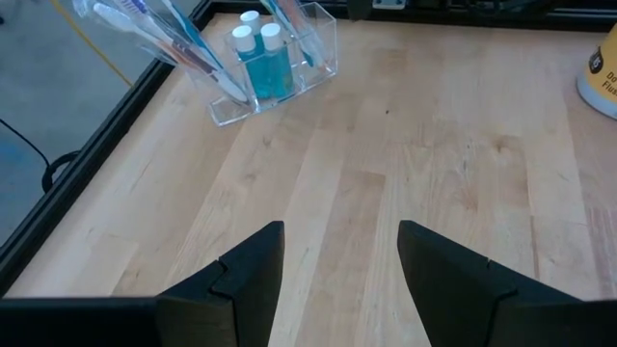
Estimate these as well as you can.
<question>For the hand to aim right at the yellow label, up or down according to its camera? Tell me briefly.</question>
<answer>Up.</answer>
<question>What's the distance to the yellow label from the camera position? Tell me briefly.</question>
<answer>Around 333 mm.</answer>
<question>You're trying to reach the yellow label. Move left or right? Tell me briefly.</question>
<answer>Right, judging by the image.</answer>
